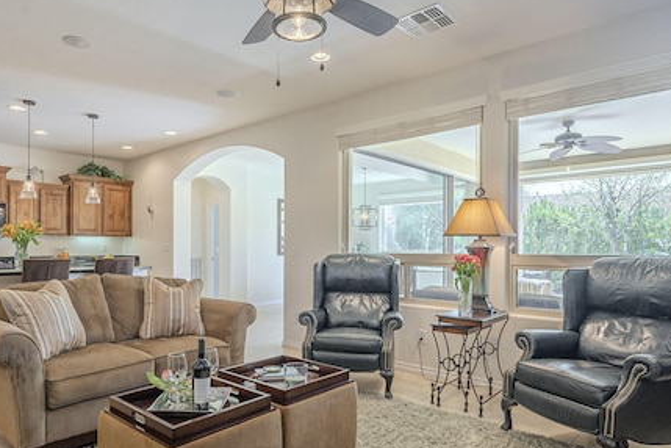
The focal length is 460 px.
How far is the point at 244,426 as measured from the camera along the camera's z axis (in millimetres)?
1881

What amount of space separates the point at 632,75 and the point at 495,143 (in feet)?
3.27

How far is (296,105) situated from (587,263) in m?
3.24

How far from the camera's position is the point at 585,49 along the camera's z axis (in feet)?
12.0

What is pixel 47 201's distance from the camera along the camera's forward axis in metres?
6.88

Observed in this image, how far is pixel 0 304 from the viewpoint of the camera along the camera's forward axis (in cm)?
268

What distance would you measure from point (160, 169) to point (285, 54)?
4.43m

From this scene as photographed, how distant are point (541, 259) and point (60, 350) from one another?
355 centimetres

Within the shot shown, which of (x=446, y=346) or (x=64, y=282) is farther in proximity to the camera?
(x=446, y=346)

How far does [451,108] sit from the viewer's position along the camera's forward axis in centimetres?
426

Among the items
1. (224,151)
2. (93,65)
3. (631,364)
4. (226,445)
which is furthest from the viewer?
(224,151)

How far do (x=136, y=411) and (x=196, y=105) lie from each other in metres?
3.96

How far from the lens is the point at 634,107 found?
3609mm

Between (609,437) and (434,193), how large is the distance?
105 inches

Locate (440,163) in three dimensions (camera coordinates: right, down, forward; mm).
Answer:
(986, -574, 4579)

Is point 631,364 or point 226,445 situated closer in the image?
point 226,445

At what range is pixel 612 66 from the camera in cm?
352

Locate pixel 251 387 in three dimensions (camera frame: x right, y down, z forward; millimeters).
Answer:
(-432, 827, 2284)

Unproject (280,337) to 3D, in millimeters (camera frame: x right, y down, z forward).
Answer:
(-724, 1469, 5898)

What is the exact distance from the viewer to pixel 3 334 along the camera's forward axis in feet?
7.23

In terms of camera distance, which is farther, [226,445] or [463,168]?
[463,168]

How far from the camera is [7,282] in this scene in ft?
14.6

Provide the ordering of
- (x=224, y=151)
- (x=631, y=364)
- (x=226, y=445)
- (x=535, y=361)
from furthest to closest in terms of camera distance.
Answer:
(x=224, y=151) > (x=535, y=361) > (x=631, y=364) > (x=226, y=445)
